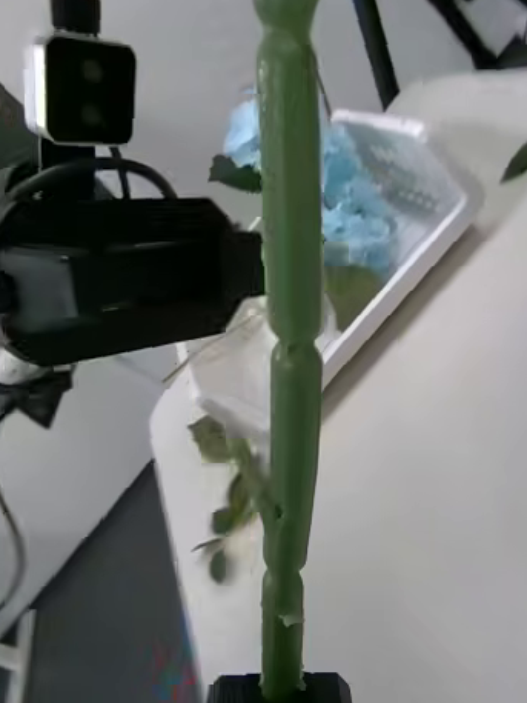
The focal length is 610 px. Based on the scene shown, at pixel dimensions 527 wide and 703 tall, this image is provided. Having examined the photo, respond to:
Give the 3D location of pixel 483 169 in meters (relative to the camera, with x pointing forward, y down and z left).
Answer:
(0.692, -0.204, -0.248)

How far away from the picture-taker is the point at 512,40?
2.44m

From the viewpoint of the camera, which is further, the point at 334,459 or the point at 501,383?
the point at 334,459

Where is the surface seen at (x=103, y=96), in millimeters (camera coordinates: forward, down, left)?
(265, -109, 68)

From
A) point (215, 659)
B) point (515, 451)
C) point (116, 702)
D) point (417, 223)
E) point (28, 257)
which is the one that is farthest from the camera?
point (116, 702)

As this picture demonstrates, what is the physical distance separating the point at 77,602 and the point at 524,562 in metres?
2.71

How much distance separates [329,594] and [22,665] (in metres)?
2.77

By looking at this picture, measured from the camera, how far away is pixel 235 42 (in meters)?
2.14

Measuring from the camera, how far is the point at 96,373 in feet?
8.22

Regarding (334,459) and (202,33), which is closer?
(334,459)

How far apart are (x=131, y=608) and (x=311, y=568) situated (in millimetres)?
2030

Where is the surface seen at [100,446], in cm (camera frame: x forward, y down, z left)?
(266.2, 42.5, 72.2)

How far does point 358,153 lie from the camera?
0.81 metres

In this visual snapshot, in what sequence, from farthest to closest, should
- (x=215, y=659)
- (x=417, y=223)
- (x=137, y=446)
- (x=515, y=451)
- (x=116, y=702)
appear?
(x=137, y=446) > (x=116, y=702) > (x=417, y=223) > (x=215, y=659) > (x=515, y=451)

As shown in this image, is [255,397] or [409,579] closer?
[409,579]

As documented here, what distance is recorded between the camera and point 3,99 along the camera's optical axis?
1677 millimetres

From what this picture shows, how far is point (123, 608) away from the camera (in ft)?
7.73

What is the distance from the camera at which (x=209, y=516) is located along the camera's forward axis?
73.1 cm

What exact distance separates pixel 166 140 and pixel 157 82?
0.19 metres

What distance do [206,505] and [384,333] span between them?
308 mm

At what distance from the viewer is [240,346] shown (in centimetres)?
86.7

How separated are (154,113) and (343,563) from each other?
6.461ft

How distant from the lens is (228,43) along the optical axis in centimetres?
213.4
